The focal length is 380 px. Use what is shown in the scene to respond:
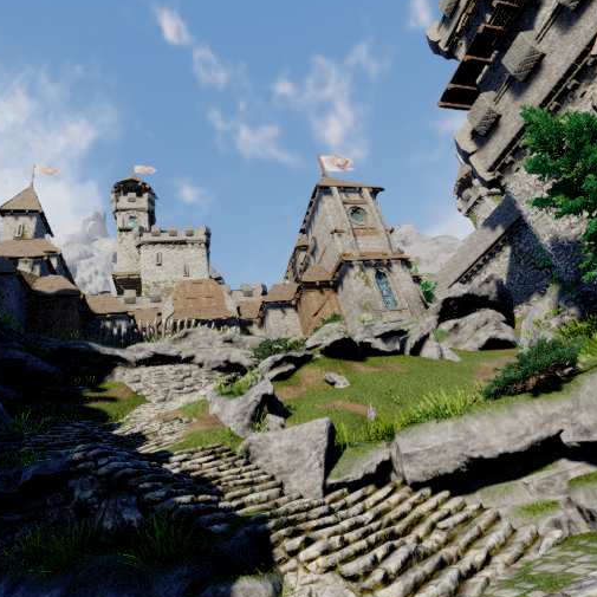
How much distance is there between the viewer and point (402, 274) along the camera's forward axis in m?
33.2

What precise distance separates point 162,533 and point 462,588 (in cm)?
440

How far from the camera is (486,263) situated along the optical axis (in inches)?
1527

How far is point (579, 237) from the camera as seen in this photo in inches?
665

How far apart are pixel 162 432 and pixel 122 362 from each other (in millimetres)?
10955

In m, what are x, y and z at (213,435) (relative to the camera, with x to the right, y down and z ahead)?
(-2.55, 4.13, 11.31)

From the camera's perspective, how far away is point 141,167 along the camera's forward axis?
75.6 meters

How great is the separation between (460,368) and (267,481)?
12.6 m

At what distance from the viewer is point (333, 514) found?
7203 millimetres

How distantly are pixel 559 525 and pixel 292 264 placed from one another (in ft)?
130

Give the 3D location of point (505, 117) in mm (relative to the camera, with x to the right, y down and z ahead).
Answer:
(10847, -9454, 19865)

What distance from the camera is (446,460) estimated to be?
784cm

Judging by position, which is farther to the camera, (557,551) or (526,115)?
(526,115)

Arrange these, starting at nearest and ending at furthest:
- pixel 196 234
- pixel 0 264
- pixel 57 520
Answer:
pixel 57 520 → pixel 0 264 → pixel 196 234

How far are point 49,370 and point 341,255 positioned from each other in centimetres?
2274

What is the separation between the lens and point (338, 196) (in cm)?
3636

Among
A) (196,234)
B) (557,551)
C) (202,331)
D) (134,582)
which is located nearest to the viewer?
(134,582)

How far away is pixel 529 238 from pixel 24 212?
5122cm

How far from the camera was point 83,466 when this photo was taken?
7.70 meters

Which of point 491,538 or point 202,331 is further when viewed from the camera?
point 202,331

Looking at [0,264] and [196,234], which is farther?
[196,234]

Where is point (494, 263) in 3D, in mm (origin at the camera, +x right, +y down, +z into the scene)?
(19780, -3553, 37774)

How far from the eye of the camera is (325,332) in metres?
19.3
